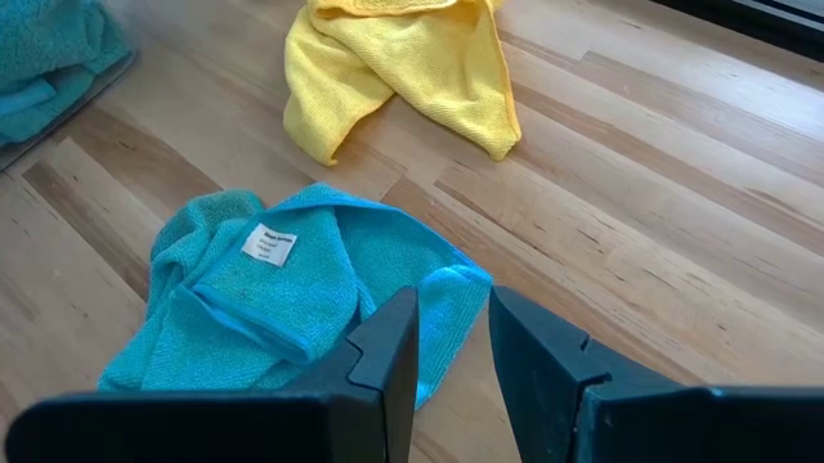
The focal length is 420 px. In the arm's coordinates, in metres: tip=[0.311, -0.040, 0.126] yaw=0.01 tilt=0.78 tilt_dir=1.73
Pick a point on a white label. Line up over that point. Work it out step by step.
White label: at (268, 245)
Going straight down, the gripper lands at: (473, 363)
Gap right in the picture ≈ -0.119 m
Gap up in the picture ≈ 0.066 m
Picture right, in the arm's axes = (cos(yaw), sin(yaw)) = (cos(0.01), sin(0.01)) = (1.000, 0.010)
Picture up, in the arm's axes = (-sin(yaw), cos(yaw)) = (-0.010, 1.000)
Move = gap right · picture right + gap up · picture up = -0.119 · (1.000, 0.010) + 0.066 · (-0.010, 1.000) = (-0.120, 0.065) m
New position = tip + move = (0.311, -0.040) + (-0.120, 0.065) = (0.191, 0.025) m
Distance to move = √((-0.120)² + 0.065²) = 0.136 m
Lined up before the move (within 0.02 m)? 0.136 ≥ 0.02, so no
